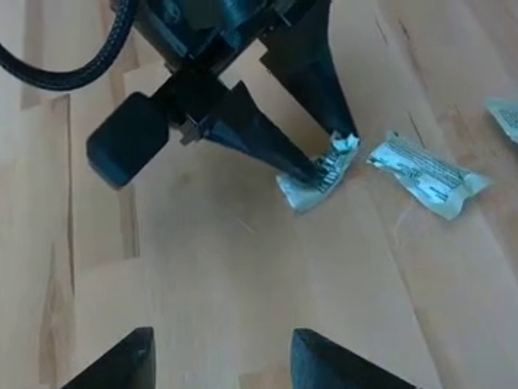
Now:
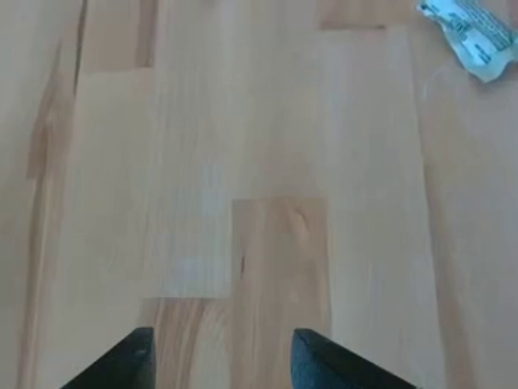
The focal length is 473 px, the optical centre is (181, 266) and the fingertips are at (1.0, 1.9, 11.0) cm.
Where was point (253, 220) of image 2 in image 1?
out of view
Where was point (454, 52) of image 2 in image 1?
[412, 194]
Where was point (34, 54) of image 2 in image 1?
[31, 263]
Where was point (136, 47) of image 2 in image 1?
[122, 240]
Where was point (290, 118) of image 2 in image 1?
[275, 284]
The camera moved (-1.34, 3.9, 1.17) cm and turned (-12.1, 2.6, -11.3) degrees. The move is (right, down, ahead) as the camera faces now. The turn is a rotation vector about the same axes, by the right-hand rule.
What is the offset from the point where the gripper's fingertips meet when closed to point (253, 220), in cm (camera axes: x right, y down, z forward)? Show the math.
Same point in image 1: out of view, so can't triangulate
Estimated depth ~ 22.2 cm
Right of the camera = (x - centre x) * depth / focal length = (253 - 181) * 22.2 / 473 = 3.4 cm
Down from the camera = (y - centre y) * depth / focal length = (220 - 266) * 22.2 / 473 = -2.2 cm
Offset = (right, down, depth) - fingertips = (3.4, -2.2, 22.2) - (1.0, 1.9, 11.0) = (2.4, -4.1, 11.2) cm
Between the fingers? no
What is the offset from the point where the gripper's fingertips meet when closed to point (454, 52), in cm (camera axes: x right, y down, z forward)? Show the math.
Same point in image 1: (412, 194)
Lens distortion: small
Without the rotation = (412, 194) rotated by (12.1, -2.6, 11.3) degrees = (415, 137)
Shift in y = 137 - 52 = 85 px
Pixels from centre = 137 - 266 = -129 px
Depth = (focal length * move down - pixels from centre * move ahead) / shift = (473 * 3.9 - (-129) * 1.17) / 85 = (1844.7 - (-150.93)) / 85 = 1995.63 / 85 = 23.5 cm
Right of the camera ~ 13.8 cm
Down from the camera ~ -10.7 cm
Offset = (right, down, depth) - fingertips = (13.8, -10.7, 23.5) - (1.0, 1.9, 11.0) = (12.8, -12.6, 12.5) cm
Between the fingers? no
